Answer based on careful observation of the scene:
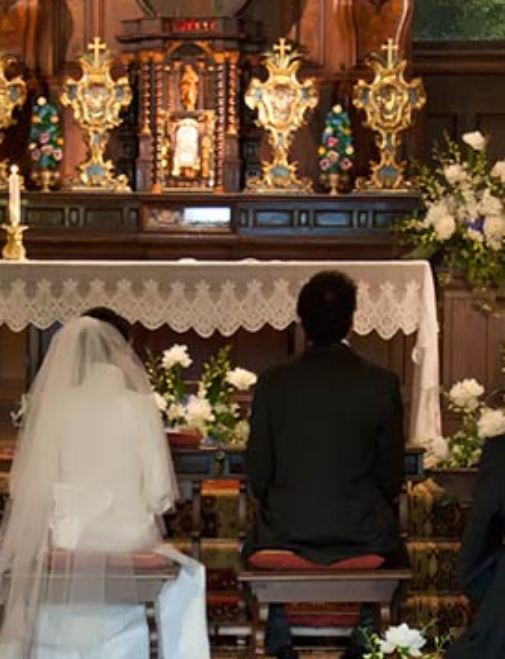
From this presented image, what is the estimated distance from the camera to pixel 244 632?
997 centimetres

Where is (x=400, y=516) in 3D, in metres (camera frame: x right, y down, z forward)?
(0.58, 0.74, 9.06)

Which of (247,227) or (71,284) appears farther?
(247,227)

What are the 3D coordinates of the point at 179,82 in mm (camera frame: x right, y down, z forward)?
(-499, -1672, 15672)

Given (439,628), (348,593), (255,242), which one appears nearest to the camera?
(348,593)

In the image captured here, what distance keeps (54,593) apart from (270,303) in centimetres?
450

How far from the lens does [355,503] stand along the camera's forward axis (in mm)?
8716

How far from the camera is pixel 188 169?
614 inches

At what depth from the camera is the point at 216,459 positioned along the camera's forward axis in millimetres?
10633

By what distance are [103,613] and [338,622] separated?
919 millimetres

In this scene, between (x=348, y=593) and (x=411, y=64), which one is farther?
(x=411, y=64)

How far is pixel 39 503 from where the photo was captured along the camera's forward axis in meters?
8.69

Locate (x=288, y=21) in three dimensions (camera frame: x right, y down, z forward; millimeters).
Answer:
(254, -2183, 16459)

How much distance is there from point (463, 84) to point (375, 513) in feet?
30.9

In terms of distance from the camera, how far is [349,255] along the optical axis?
50.7 feet

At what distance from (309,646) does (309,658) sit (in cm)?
12

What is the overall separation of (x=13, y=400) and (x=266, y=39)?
3.10 m

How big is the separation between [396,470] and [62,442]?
1.29 m

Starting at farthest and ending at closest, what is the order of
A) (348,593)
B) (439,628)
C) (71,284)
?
(71,284) → (439,628) → (348,593)

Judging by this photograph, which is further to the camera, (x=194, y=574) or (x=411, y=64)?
(x=411, y=64)

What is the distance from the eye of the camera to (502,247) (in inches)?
499

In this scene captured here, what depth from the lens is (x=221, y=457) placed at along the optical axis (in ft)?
34.9

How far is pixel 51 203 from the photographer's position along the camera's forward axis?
15489 millimetres
